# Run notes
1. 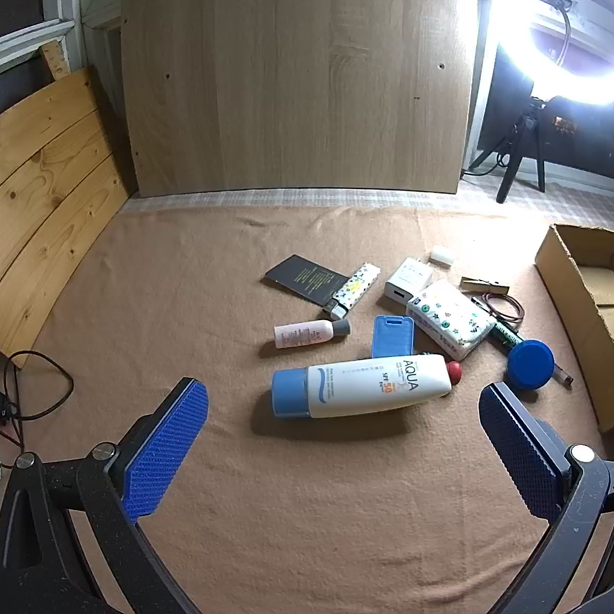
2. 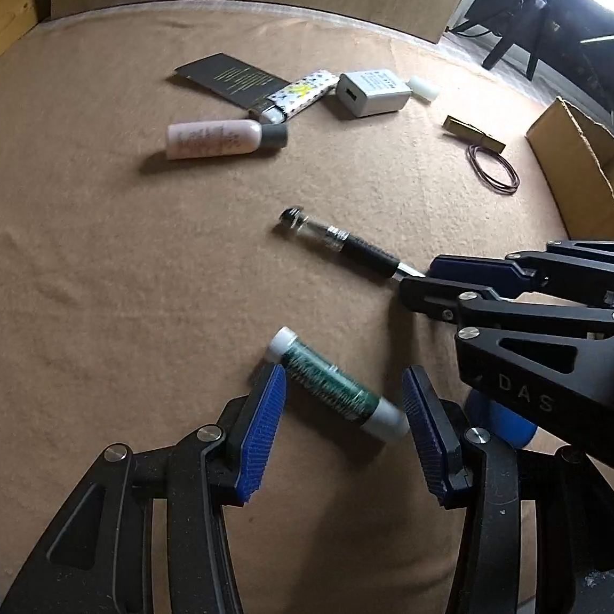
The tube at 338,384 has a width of sixteen millimetres.
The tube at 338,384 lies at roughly one hundred twenty-eight millimetres from the camera.
